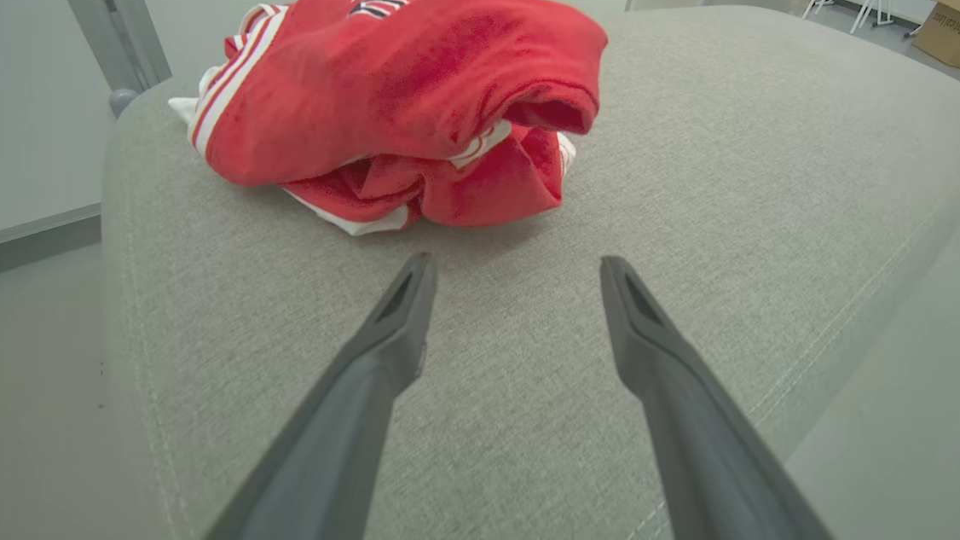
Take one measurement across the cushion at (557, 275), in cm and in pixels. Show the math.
Actual size ~ 55.1 cm
Opposite edges: (106, 286), (926, 267)
Apparent size = sqrt((926 - 106)**2 + (286 - 267)**2) = 820 px
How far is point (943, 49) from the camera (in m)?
2.017
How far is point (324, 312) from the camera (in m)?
0.192
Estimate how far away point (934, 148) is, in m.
0.416
